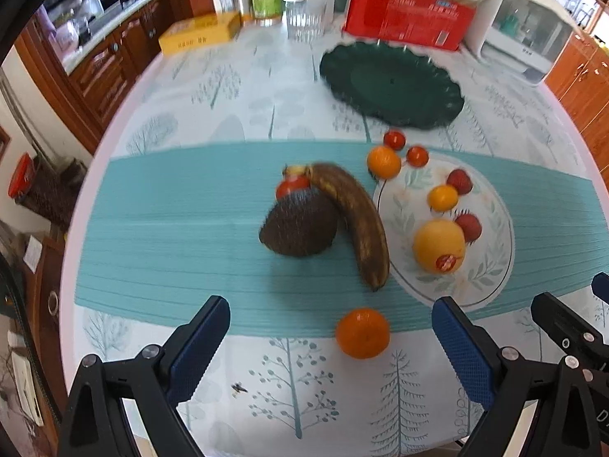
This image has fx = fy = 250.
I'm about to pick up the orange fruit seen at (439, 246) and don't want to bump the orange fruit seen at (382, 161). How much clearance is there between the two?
7 cm
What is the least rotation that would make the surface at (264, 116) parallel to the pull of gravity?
90 degrees
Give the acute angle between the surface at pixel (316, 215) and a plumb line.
63 degrees
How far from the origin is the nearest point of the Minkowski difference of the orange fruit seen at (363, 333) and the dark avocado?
6 cm
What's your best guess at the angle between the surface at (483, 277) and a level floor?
0 degrees
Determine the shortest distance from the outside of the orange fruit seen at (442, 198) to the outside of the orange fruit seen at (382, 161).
4 cm
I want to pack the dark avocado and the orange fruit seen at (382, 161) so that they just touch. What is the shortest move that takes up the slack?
8 cm
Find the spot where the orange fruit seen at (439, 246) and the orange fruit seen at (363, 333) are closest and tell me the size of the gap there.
6 cm
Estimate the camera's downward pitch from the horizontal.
68 degrees
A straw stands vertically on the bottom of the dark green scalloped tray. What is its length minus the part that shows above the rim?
2 cm
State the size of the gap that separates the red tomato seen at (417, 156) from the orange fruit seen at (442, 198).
4 cm
